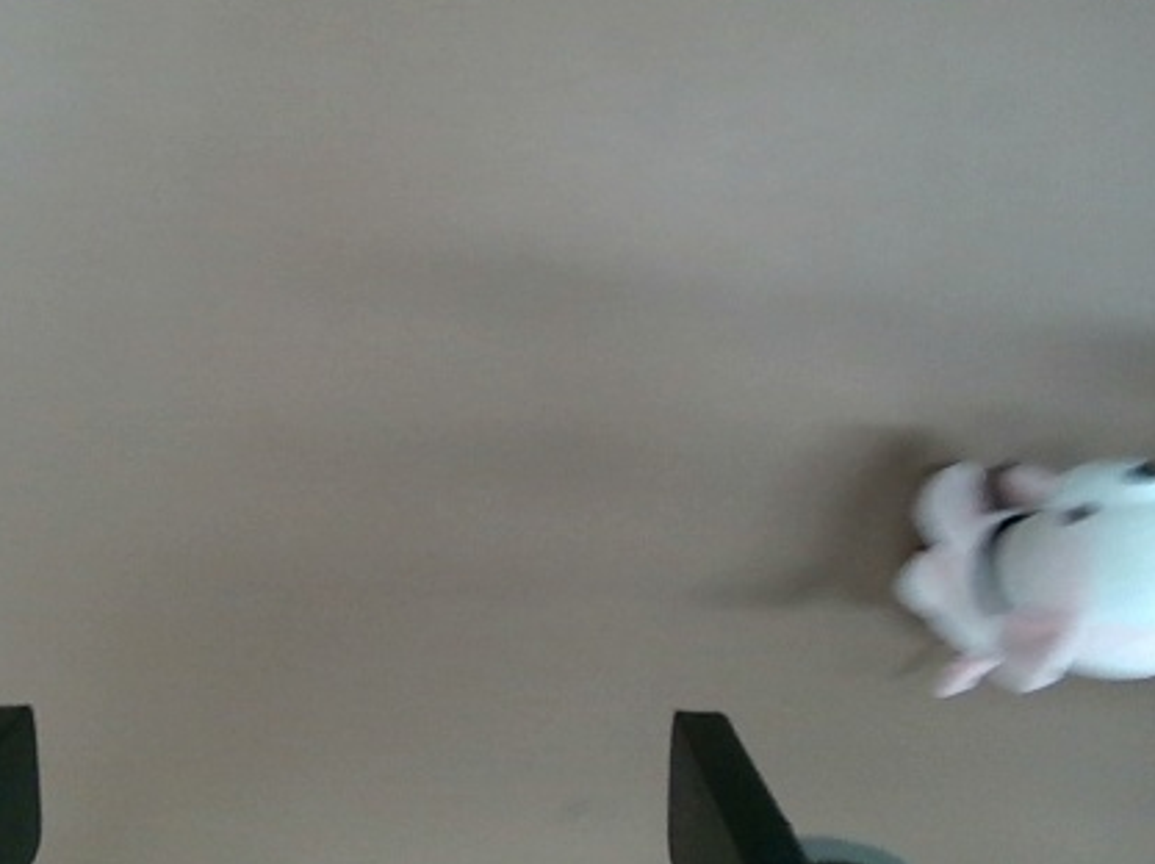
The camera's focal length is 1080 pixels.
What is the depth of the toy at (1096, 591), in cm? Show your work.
True size ≈ 11.1 cm
Endpoints: (1088, 463), (1102, 676)
Size in pixels = sqrt((1102 - 1088)^2 + (676 - 463)^2) = 213 px
Distance = focal length * true size / size in pixels = 1080 * 11.1 / 213 = 56.3 cm
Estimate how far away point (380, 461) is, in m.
0.601
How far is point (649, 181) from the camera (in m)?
0.599
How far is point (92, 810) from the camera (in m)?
0.608
